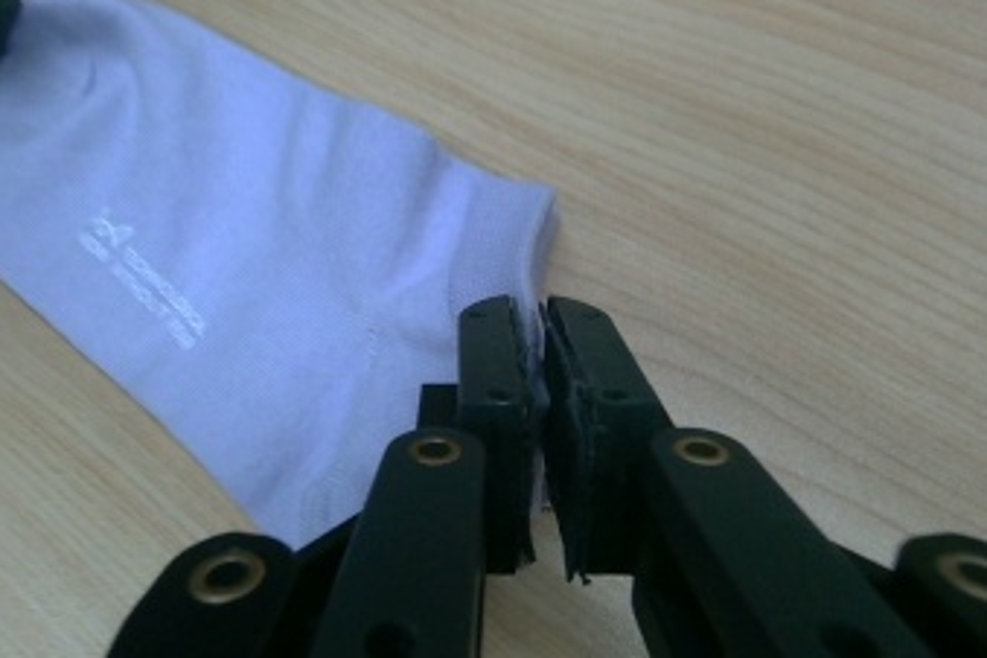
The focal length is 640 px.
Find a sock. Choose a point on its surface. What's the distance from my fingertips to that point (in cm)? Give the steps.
Where the fingertips would meet: pixel (523, 345), depth ≈ 11.2 cm
Sock: pixel (254, 243), depth ≈ 14.0 cm
Forward = object depth - fingertip depth = 14.0 - 11.2 = 2.8 cm
Right of the fingertips ≈ -5.7 cm
Down from the fingertips ≈ -2.1 cm
Distance = sqrt(forward^2 + right^2 + down^2) = sqrt(2.8^2 + (-5.7)^2 + (-2.1)^2) = 6.7 cm
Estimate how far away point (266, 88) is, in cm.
16.1
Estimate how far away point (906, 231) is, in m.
0.141
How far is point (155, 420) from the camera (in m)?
0.135
